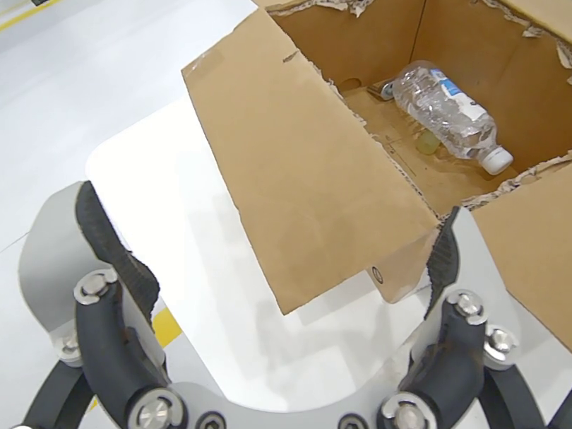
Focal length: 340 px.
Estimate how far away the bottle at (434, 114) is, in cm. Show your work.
Real size: about 18.0 cm
Opposite edges: (395, 80), (501, 172)
Size in pixels = sqrt((501 - 395)^2 + (172 - 80)^2) = 140 px
Depth = focal length * real size / size in pixels = 340 * 18.0 / 140 = 43.7 cm
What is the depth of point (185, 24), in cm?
182.1
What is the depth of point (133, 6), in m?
2.003
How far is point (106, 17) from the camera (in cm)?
196.0
